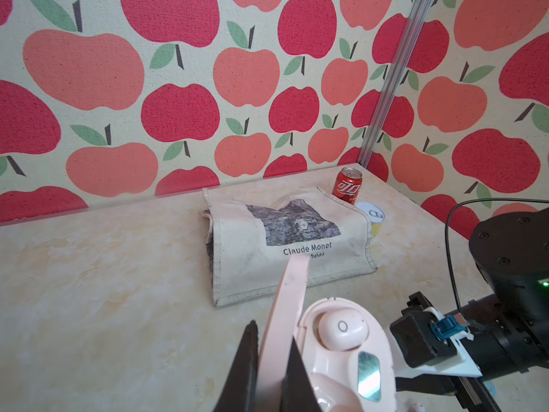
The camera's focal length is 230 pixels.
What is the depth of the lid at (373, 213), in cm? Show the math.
Actual span ≈ 6.8 cm
Opposite edges: (362, 201), (382, 222)
Span in pixels = √((382 − 362)² + (222 − 201)²) = 29 px
Distance from the camera = focal length × actual span ÷ span in pixels = 230 × 6.8 ÷ 29 = 53.9 cm
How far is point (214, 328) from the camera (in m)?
0.382
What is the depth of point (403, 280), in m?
0.511
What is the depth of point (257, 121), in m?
0.693
